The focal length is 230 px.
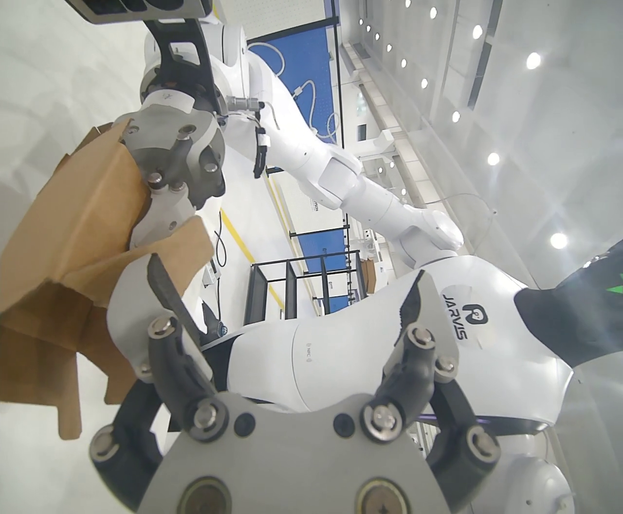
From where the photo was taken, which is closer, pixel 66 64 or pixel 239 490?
pixel 239 490

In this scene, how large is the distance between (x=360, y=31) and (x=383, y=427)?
8511 mm

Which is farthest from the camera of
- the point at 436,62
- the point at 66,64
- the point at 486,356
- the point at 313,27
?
the point at 436,62

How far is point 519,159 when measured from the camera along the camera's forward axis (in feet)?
11.166

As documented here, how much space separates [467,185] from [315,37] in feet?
12.732

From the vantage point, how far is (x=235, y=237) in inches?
86.18

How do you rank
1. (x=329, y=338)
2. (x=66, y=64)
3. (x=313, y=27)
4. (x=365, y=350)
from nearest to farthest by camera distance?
(x=66, y=64)
(x=365, y=350)
(x=329, y=338)
(x=313, y=27)

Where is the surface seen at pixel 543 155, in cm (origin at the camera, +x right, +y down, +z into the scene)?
(352.5, -151.6, 305.1)

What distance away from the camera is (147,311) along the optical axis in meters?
0.082

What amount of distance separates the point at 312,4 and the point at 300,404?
2.997m

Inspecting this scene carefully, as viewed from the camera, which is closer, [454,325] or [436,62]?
[454,325]

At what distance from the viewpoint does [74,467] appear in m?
0.198

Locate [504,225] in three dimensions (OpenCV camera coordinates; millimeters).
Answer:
(3580, -612, 3869)

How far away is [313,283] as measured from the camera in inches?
188.50

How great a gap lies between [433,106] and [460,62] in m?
0.929

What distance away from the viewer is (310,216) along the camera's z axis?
12.714 ft

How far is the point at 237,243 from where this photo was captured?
220.8cm

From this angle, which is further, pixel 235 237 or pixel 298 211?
pixel 298 211

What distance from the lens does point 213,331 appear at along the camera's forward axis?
901 millimetres

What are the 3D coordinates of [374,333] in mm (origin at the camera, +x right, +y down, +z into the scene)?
(140, 132, 423)

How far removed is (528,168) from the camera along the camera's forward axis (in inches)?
129.55

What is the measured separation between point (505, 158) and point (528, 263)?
1746mm
